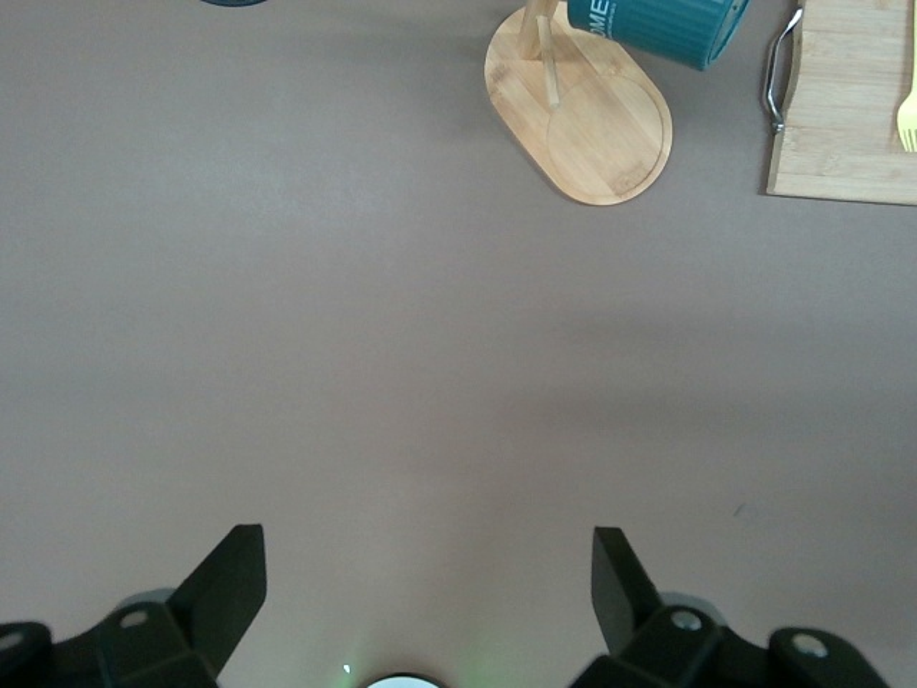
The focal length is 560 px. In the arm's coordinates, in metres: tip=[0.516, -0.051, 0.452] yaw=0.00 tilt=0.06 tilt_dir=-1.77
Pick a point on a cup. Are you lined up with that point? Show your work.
Cup: at (689, 32)
Where the gripper would land: (459, 344)
Gap right in the image ≈ 0.150 m
Gap up in the image ≈ 0.223 m
Image right, in the arm's axes = (cos(yaw), sin(yaw)) = (cos(0.00), sin(0.00)) = (1.000, 0.000)
Image up, in the arm's axes = (-sin(yaw), cos(yaw)) = (0.000, 1.000)
Move = gap right × image right + gap up × image up = 0.150 × (1.000, 0.000) + 0.223 × (0.000, 1.000) = (0.150, 0.223) m
Target = tip + move = (0.516, -0.051) + (0.150, 0.223) = (0.666, 0.172) m
Distance to move = √(0.150² + 0.223²) = 0.269 m
Lined up (within 0.02 m)? 0.269 ≥ 0.02, so no
